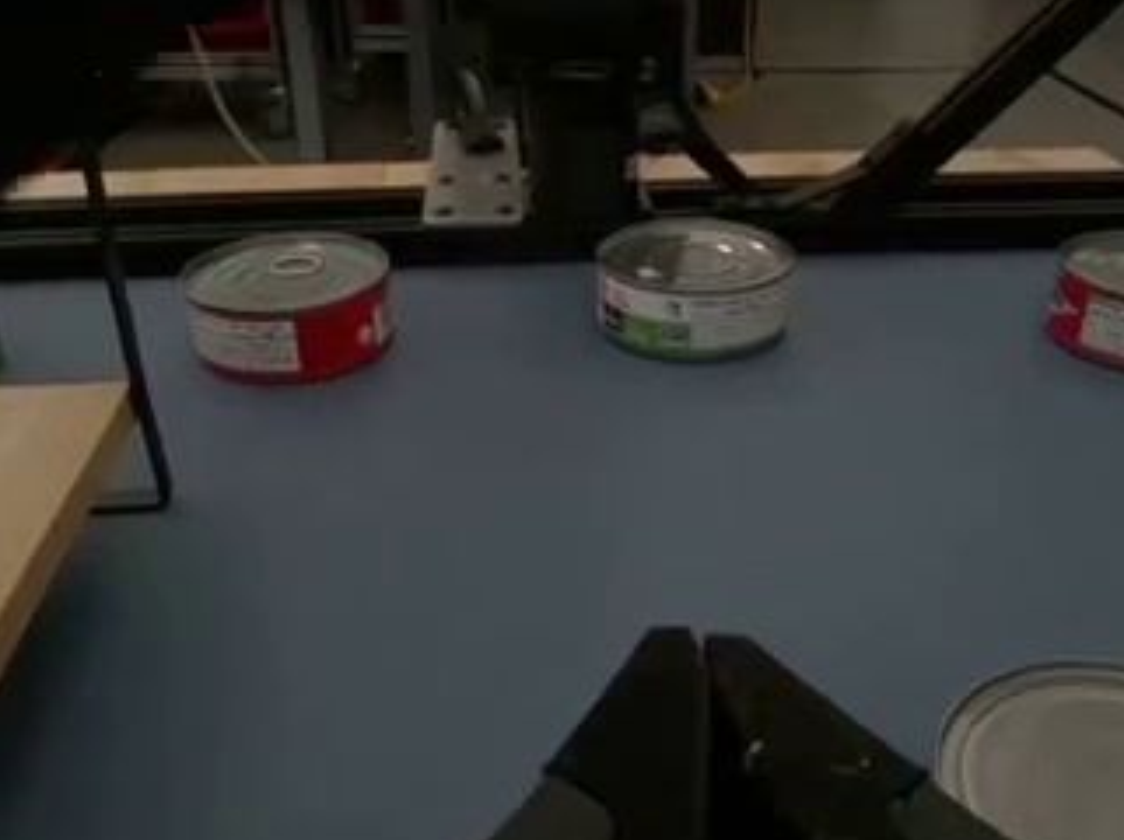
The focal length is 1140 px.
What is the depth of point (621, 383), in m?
0.45
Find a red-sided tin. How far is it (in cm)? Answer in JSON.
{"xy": [292, 288], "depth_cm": 45.4}
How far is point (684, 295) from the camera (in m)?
0.46
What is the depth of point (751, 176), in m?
0.60
